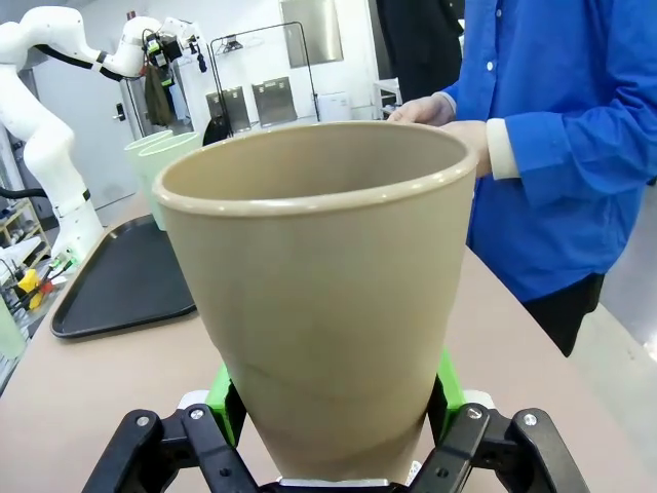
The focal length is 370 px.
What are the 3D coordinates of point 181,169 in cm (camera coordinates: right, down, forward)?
(-4.2, -2.4, 9.6)

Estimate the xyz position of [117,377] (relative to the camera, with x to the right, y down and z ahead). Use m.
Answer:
(-0.217, 0.122, 0.318)

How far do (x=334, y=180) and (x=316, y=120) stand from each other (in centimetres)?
430.0

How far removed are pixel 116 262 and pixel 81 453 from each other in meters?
0.36

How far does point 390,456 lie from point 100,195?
4.78 metres

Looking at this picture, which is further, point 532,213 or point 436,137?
point 532,213

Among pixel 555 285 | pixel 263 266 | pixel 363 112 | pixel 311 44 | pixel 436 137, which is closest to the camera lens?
pixel 263 266

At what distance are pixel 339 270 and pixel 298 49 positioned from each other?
428.9 cm

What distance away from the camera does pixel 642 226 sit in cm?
181.7

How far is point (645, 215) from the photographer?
75.48 inches

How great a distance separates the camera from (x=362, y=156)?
12.2 cm

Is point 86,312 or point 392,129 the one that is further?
point 86,312

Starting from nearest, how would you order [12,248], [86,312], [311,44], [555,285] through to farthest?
[86,312], [555,285], [12,248], [311,44]

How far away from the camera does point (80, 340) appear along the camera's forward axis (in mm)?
376

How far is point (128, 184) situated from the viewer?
154.27 inches

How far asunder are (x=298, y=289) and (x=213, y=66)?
4.19 m

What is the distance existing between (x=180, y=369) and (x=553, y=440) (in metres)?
0.32

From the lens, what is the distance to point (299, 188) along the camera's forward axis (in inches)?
5.03

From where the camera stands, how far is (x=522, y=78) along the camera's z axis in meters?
0.41

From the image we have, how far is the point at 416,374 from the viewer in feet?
0.29

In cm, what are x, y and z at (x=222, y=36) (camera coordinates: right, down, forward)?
(-119.6, -235.6, 340.4)

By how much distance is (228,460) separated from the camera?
77 mm

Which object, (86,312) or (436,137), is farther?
(86,312)
